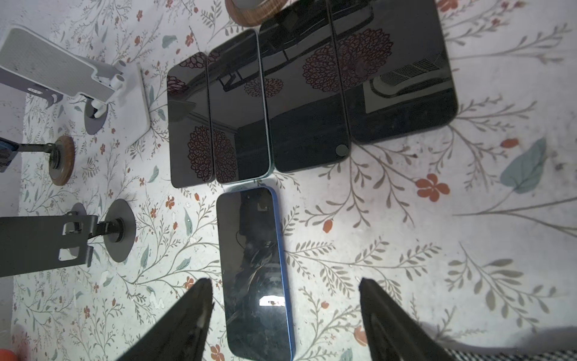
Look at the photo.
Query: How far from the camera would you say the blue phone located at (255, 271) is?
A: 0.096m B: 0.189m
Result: B
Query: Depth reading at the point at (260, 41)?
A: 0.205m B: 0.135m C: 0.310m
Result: A
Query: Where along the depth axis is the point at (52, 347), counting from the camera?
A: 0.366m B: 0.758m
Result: A
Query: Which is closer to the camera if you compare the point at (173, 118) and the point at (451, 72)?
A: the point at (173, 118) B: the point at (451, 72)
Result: B
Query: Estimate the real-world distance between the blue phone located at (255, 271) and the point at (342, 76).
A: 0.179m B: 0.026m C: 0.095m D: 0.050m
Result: A
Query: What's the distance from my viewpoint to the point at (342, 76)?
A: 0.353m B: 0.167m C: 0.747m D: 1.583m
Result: B
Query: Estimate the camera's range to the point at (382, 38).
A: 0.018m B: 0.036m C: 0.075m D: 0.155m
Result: D
